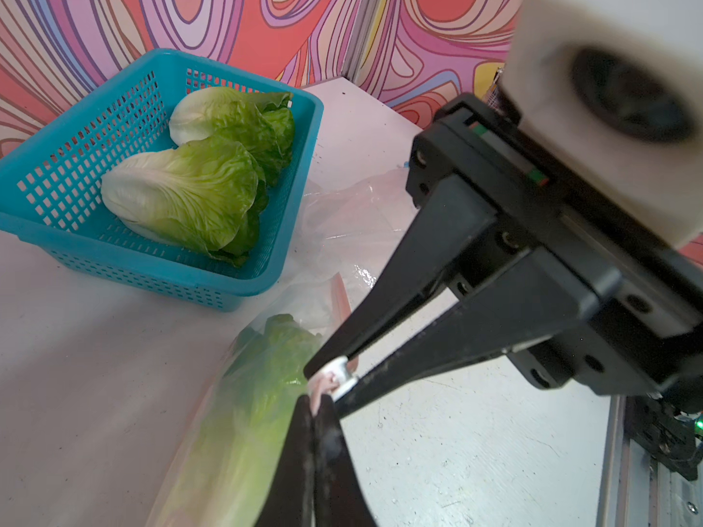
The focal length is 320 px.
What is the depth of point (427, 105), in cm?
78.6
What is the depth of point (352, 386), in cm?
10.7
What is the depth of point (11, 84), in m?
0.389
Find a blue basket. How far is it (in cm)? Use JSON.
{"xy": [34, 196], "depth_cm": 30.9}
